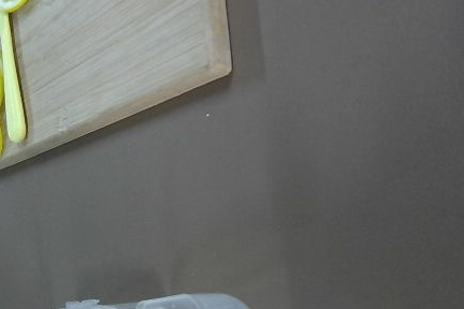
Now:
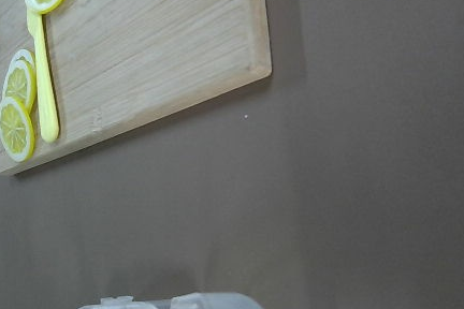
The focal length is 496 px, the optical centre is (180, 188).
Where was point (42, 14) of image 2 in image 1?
[9, 12]
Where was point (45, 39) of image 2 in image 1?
[12, 38]
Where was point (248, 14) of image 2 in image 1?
[206, 11]
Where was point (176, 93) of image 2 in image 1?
[138, 92]
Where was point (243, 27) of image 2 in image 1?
[201, 24]
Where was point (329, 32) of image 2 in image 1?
[286, 30]
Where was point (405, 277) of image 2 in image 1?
[361, 277]
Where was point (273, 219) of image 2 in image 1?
[234, 219]
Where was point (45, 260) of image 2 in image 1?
[16, 262]
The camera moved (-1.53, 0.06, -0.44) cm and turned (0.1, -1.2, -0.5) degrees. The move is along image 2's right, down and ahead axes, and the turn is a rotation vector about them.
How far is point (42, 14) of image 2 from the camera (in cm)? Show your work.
Same point in image 1: (9, 12)
Lens distortion: small
Corrected for the turn = (9, 12) rotated by (-0.1, 1.2, 0.5) degrees = (22, 13)
Shift in x = 22 - 42 = -20 px
Pixels from centre = 22 - 180 = -158 px
Depth = (focal length * move right - pixels from centre * move ahead) / shift = (496 * (-1.53) - (-158) * (-0.44)) / (-20) = (-758.88 - 69.52) / (-20) = -828.4 / (-20) = 41.4 cm
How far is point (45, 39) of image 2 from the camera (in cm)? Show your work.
Same point in image 1: (12, 38)
Lens distortion: small
Corrected for the turn = (12, 38) rotated by (-0.1, 1.2, 0.5) degrees = (25, 39)
Shift in x = 25 - 45 = -20 px
Pixels from centre = 25 - 180 = -155 px
Depth = (focal length * move right - pixels from centre * move ahead) / shift = (496 * (-1.53) - (-155) * (-0.44)) / (-20) = (-758.88 - 68.2) / (-20) = -827.08 / (-20) = 41.4 cm
